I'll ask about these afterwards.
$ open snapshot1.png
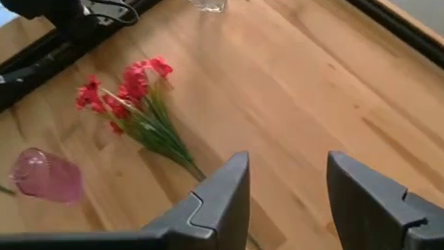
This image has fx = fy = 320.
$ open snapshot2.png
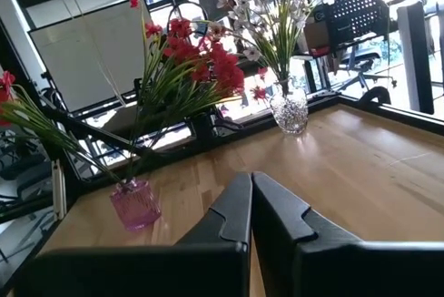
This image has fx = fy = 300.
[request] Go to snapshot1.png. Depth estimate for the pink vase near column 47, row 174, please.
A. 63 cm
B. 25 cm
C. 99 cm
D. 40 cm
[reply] D.
